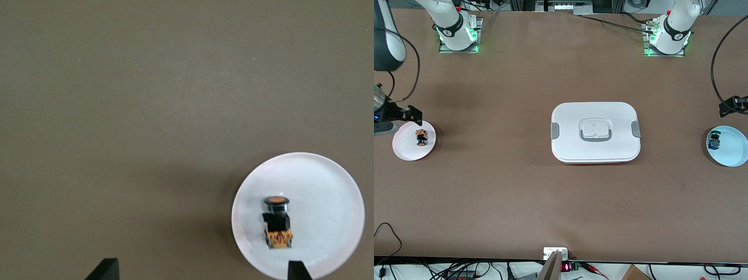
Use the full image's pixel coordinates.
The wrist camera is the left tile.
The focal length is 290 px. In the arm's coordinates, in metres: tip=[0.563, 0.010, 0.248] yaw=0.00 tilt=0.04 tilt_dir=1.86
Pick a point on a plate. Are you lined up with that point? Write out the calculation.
Plate: pixel (320, 184)
Spot straight below the gripper: (217, 190)
Gap right in the image ≈ 0.143 m
Gap up in the image ≈ 0.008 m
Image right, in the arm's axes = (cos(yaw), sin(yaw)) = (cos(0.00), sin(0.00)) = (1.000, 0.000)
Image up, in the arm's axes = (-sin(yaw), cos(yaw)) = (0.000, 1.000)
Move = gap right × image right + gap up × image up = 0.143 × (1.000, 0.000) + 0.008 × (0.000, 1.000) = (0.143, 0.008) m
Target = tip + move = (0.563, 0.010) + (0.143, 0.008) = (0.706, 0.018) m
Distance to move = √(0.143² + 0.008²) = 0.143 m
Lined up (within 0.02 m)? 0.143 ≥ 0.02, so no
